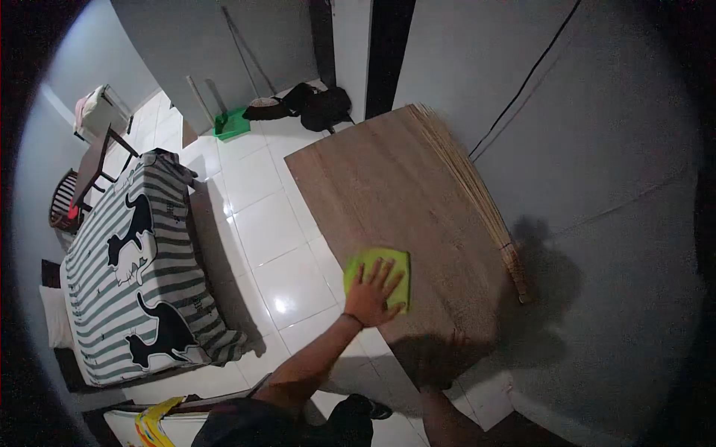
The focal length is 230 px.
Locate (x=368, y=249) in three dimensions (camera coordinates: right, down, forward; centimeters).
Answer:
(1.6, 6.7, 57.3)

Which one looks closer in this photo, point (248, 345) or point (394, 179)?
point (394, 179)

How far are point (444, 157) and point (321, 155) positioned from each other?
374mm

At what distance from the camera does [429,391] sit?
1.609ft

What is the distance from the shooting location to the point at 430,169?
64.2 cm

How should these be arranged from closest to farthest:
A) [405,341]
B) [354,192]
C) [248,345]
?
[405,341]
[354,192]
[248,345]

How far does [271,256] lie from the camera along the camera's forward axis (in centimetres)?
133.6

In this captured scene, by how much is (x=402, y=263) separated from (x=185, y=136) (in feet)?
7.440

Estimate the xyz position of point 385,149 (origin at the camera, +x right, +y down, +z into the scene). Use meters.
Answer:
(0.070, -0.218, 0.657)

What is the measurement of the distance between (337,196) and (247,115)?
1.622 meters

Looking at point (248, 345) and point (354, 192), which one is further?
point (248, 345)

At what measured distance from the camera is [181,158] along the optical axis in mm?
1513

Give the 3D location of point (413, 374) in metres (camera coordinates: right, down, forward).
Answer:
(0.136, 0.403, 0.501)

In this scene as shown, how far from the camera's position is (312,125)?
1606 mm

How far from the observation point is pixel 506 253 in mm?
564

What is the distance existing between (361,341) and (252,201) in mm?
1156

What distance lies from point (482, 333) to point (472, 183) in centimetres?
44.7

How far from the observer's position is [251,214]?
4.631 ft

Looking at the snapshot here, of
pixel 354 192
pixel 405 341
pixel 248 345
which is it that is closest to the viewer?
pixel 405 341

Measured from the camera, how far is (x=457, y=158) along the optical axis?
662 mm

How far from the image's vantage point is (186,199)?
118.9 cm

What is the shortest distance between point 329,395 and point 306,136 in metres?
1.747
